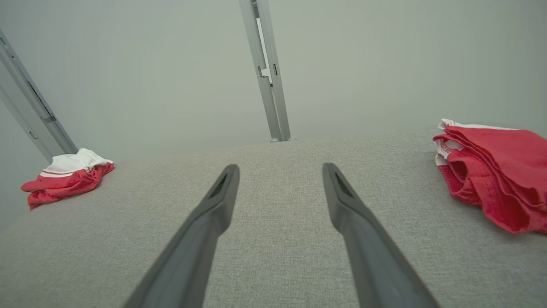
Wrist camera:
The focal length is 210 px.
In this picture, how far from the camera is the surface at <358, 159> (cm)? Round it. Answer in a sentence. I'd say 35 cm.
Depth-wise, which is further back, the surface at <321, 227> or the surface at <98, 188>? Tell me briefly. Looks like the surface at <98, 188>.
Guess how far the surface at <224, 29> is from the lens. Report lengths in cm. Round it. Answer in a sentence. It's roughly 66 cm from the lens.
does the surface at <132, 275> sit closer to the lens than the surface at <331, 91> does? Yes.
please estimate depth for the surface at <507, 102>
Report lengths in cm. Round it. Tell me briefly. Looks like 62 cm.
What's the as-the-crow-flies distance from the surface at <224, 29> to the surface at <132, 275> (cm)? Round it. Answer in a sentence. It's about 68 cm.
